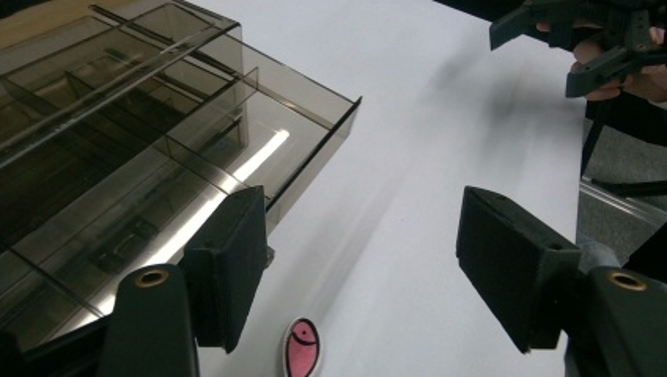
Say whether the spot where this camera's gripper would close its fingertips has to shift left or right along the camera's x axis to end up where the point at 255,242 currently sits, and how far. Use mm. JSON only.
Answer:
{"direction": "left", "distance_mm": 31}

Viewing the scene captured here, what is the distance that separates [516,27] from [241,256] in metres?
0.352

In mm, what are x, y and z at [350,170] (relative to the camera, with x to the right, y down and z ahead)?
(15, -14, 282)

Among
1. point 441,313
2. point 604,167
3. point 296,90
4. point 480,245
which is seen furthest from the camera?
point 604,167

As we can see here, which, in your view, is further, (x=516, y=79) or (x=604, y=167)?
(x=604, y=167)

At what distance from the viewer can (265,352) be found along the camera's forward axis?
191 millimetres

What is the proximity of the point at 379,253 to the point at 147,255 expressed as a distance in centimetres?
15.2

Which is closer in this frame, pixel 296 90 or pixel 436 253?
pixel 296 90

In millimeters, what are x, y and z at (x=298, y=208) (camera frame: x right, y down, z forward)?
(-25, 15, 252)

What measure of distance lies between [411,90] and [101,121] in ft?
0.965

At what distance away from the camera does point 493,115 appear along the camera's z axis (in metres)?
0.359

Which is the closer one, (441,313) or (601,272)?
(601,272)

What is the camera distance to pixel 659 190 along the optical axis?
1183 mm

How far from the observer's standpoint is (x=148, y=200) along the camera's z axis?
19.7 centimetres

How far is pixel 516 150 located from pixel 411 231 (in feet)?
0.523

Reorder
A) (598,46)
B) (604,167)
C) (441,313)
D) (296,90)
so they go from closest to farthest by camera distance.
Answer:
(296,90) < (441,313) < (598,46) < (604,167)

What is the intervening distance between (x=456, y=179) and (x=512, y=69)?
22.3 centimetres

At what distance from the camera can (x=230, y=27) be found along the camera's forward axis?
0.626 ft

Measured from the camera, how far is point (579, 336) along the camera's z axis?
0.063 meters

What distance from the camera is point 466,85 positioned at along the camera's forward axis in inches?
15.14

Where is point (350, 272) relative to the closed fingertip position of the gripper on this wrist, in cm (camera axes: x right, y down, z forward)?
(0.1, 5.0, 11.5)

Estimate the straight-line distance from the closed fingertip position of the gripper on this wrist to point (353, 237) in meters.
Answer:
0.135

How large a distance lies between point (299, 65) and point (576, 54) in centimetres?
27.1

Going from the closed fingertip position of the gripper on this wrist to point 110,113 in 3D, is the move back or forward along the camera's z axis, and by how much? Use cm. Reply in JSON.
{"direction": "forward", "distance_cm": 3.7}

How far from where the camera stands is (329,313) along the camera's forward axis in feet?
0.688

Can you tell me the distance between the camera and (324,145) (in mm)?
164

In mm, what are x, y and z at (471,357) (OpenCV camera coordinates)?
(85, 104, 207)
